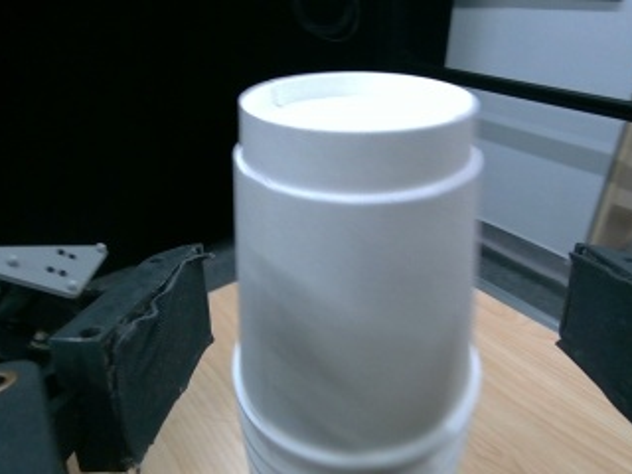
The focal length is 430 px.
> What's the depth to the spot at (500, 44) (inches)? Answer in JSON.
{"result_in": 55}
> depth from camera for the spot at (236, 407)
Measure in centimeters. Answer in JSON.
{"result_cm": 43}
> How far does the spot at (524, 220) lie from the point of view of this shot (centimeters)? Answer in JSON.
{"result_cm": 158}
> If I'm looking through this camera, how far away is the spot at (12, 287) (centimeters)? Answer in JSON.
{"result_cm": 28}
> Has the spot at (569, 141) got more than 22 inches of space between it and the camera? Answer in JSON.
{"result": true}
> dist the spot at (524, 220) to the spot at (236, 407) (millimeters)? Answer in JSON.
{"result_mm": 1457}
